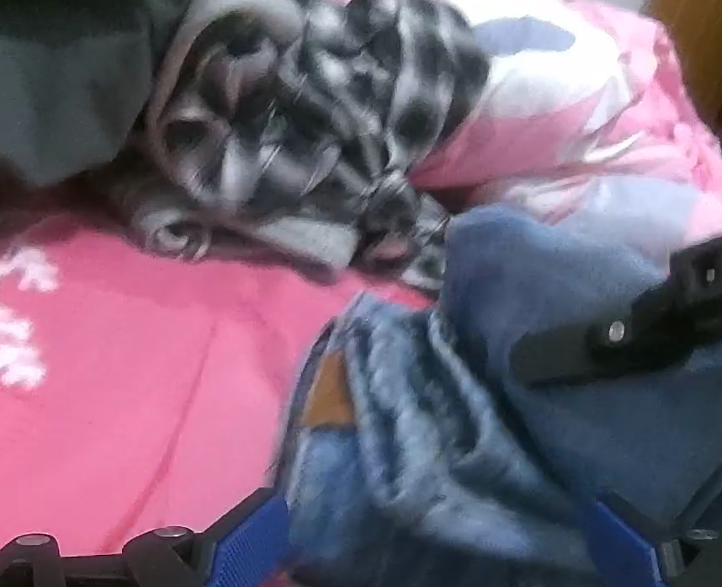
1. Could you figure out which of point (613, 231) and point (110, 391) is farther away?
Point (613, 231).
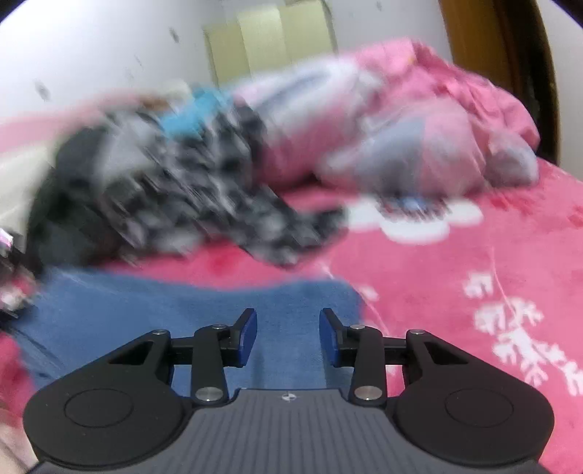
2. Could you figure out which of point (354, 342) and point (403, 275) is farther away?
Point (403, 275).
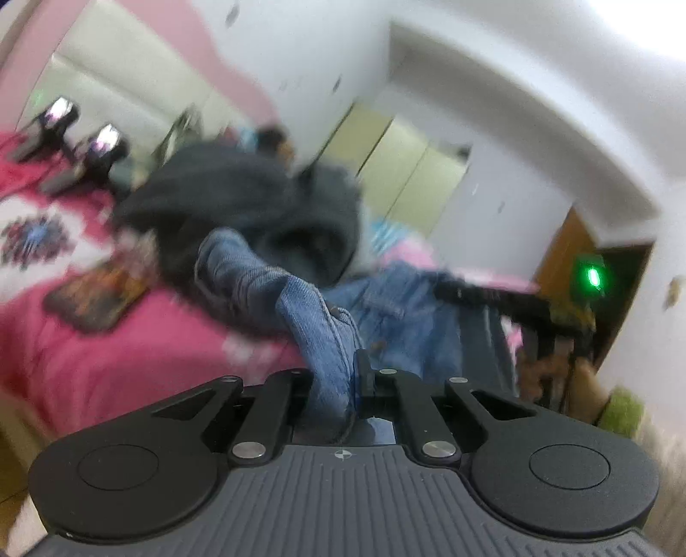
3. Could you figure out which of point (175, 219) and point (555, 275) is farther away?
Point (555, 275).
